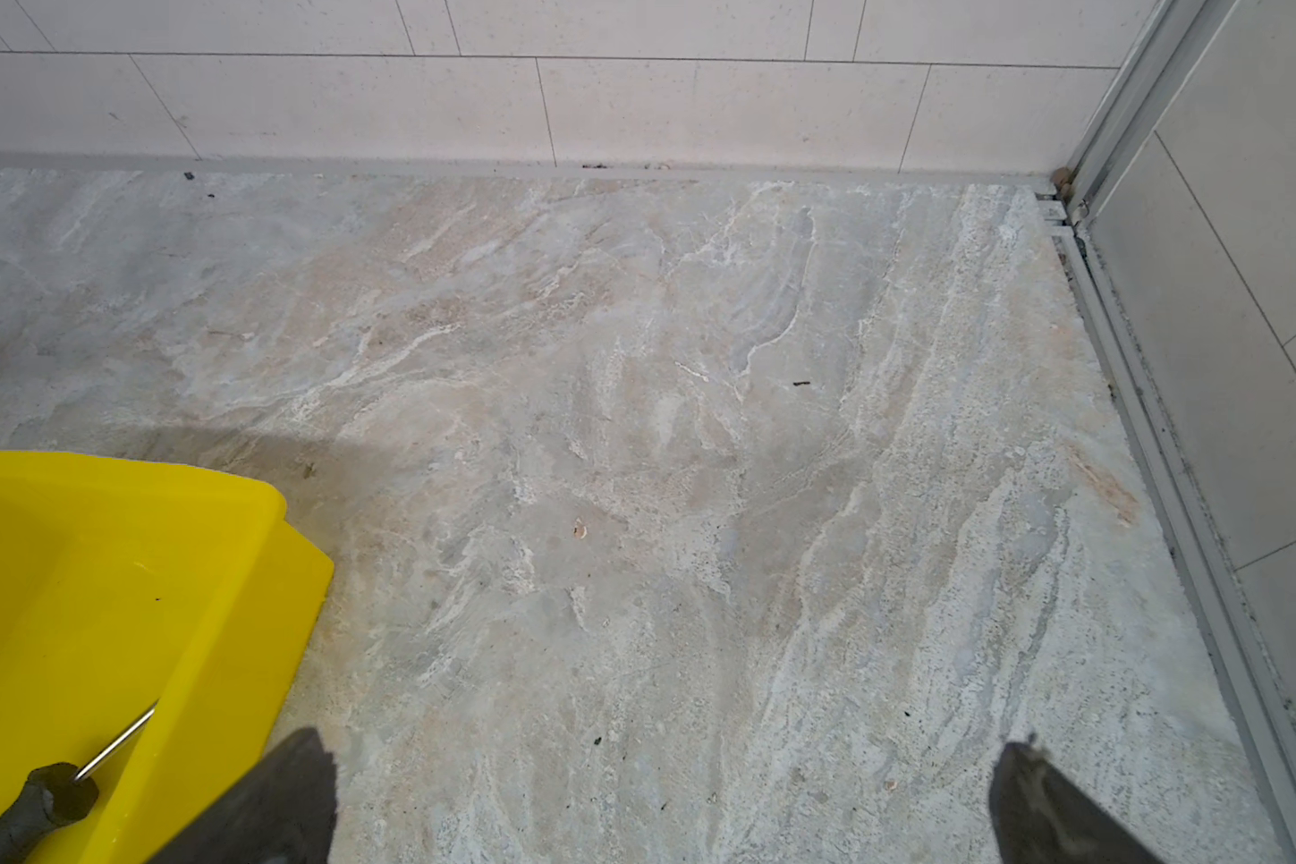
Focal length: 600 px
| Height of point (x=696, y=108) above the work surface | 1.7 inches |
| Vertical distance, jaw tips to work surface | 8.7 inches |
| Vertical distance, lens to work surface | 12.9 inches |
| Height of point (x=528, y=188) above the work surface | 0.0 inches |
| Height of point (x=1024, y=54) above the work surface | 3.2 inches |
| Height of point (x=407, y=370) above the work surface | 0.0 inches |
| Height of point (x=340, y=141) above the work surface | 0.8 inches |
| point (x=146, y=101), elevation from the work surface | 2.4 inches |
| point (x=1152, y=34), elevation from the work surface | 3.8 inches |
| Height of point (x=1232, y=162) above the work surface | 3.1 inches |
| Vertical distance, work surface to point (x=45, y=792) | 1.1 inches |
